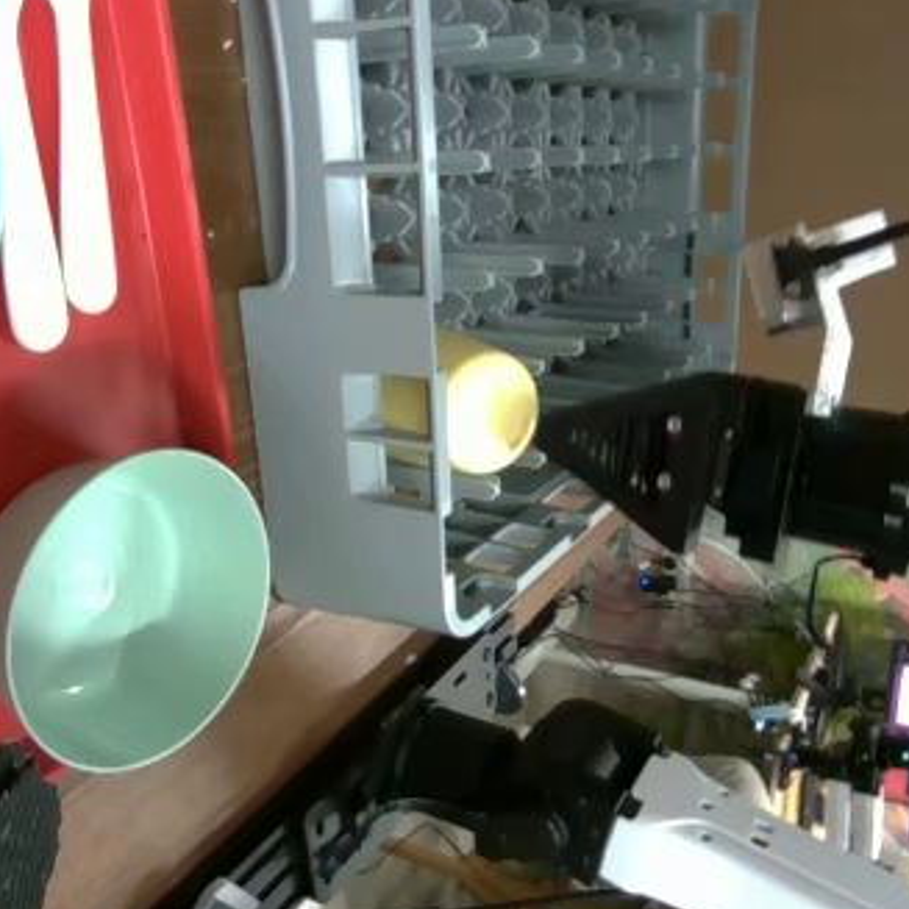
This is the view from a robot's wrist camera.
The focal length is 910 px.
Along the approach axis only, how far from the fingertips to the pale green bowl at (115,590)? Tell me briefly. Roughly 236 mm ahead of the tips.
right shift needed to reach the pale green bowl at (115,590)? no
What forward distance along the gripper's pointing direction separates the fingertips from the yellow cup at (493,396)? Tell me briefly. Around 315 mm forward.
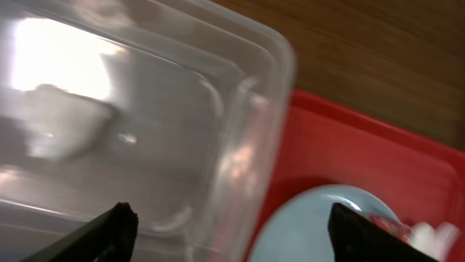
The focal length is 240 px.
Along the approach axis only, how far from the fingertips to the light blue plate at (293,241)? Tell me briefly. Roughly 98 mm ahead of the tips.
right shift needed to reach the red tray at (343,148)? yes
What forward distance along the gripper's pointing direction separates the fingertips from the red tray at (343,148)? Tell me briefly. Around 156 mm forward.
